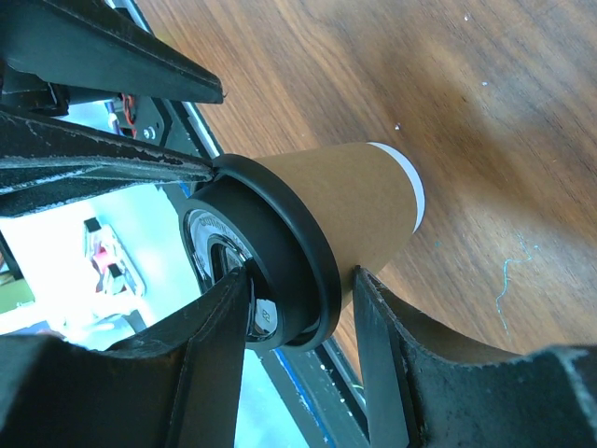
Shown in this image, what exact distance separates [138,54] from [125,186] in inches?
1.88

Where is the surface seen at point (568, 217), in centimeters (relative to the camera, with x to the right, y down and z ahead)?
(10.7, -0.5, 14.8)

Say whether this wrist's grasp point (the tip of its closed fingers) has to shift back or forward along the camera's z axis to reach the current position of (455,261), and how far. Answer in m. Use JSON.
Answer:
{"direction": "forward", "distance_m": 0.045}

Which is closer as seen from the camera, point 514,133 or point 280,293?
point 280,293

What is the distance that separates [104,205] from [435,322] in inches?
28.78

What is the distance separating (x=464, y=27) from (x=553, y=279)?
11.5 cm

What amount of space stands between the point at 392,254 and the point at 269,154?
0.139 meters

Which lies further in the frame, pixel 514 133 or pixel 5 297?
pixel 5 297

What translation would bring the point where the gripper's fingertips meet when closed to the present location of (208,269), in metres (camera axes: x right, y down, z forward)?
(-0.042, 0.000, 0.015)

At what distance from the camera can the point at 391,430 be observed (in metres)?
0.087

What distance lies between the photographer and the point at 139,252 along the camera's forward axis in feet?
2.051

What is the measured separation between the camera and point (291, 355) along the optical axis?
0.365m

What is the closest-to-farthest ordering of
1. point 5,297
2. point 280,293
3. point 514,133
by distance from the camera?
point 280,293 < point 514,133 < point 5,297

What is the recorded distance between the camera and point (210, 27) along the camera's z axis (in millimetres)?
270

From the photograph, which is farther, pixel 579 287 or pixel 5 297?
pixel 5 297

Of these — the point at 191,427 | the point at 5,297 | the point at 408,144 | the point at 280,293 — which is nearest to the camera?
the point at 191,427

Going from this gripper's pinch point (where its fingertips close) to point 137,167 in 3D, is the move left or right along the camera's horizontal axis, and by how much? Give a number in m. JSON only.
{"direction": "left", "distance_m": 0.052}

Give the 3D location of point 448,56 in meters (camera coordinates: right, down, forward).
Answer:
(0.062, -0.076, 0.158)

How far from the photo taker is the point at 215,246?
5.98 inches

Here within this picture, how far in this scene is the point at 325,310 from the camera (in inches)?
5.22

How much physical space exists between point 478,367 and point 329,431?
374 millimetres

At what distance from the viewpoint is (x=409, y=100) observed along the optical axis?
0.587ft

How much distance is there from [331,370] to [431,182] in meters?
0.213

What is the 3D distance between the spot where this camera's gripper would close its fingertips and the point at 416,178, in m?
0.082

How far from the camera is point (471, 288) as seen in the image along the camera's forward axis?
0.634ft

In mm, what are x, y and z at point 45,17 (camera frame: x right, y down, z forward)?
(-69, -57, 97)

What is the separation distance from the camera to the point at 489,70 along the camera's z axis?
0.489 feet
